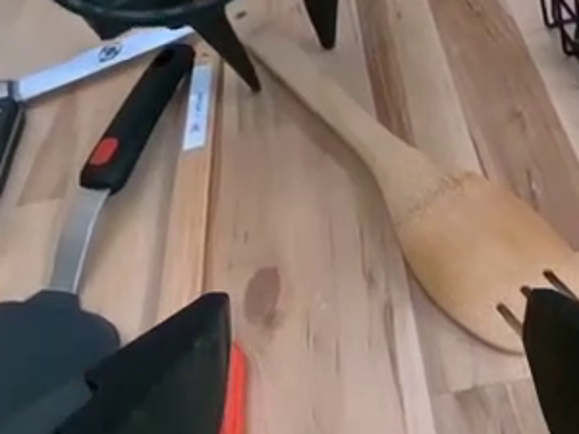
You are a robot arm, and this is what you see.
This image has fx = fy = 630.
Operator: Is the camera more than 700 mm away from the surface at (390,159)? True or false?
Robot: false
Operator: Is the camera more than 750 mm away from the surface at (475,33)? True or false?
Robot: false
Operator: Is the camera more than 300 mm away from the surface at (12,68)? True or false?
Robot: true
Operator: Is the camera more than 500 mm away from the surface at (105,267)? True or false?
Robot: false
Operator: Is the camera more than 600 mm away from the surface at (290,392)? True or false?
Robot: false
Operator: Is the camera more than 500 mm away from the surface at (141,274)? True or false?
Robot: false
